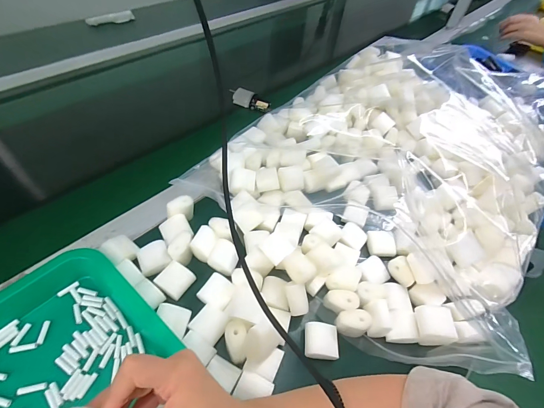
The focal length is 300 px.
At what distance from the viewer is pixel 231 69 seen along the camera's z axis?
1.184 meters

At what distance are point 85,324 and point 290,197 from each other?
0.292m

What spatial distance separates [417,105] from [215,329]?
0.533m

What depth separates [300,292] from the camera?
1.116ft

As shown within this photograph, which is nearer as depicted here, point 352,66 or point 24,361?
point 24,361

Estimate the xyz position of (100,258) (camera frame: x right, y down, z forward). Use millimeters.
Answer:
(-195, 62, 341)

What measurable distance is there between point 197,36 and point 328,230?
0.747 meters

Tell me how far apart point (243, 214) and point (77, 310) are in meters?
0.214

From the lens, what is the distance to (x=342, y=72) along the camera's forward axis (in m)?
0.636

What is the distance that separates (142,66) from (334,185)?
0.695 metres

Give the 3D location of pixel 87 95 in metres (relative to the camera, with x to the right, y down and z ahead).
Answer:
(-0.481, -0.282, 0.784)

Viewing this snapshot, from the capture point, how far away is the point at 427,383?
0.260 m

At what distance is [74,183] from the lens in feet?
2.857

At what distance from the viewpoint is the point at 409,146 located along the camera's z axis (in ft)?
1.774

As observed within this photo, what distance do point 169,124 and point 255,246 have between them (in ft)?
2.661

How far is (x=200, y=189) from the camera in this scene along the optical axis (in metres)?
0.447

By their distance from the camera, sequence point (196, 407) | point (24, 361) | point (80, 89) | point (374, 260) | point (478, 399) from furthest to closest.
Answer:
point (80, 89)
point (374, 260)
point (24, 361)
point (478, 399)
point (196, 407)

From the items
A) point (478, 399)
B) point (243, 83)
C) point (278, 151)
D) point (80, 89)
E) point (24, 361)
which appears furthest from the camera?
point (243, 83)

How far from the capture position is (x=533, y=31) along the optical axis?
79.2 centimetres

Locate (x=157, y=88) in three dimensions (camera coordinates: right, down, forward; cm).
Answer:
(-35.4, -35.9, 93.1)

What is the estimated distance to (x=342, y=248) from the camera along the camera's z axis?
400 millimetres

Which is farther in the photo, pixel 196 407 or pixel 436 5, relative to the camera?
pixel 436 5

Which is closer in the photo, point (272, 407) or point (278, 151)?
point (272, 407)
